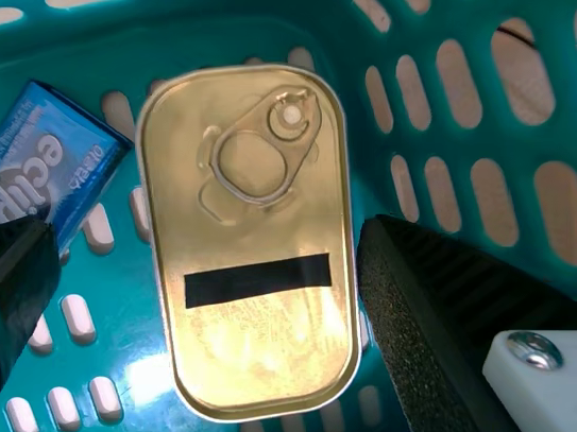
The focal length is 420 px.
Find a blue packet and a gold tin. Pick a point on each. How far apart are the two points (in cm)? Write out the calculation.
Blue packet: at (36, 166), depth ~ 13.5 cm
Gold tin: at (253, 341), depth ~ 12.1 cm
Gap in the image plane ~ 8.7 cm
Depth gap = 13.5 - 12.1 = 1.4 cm
Straight-line distance = sqrt(gap in the image plane**2 + depth gap**2) = sqrt(8.7**2 + 1.4**2) = 8.8 cm
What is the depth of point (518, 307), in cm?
7.6
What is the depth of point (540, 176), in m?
0.090
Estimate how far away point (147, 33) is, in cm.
15.3
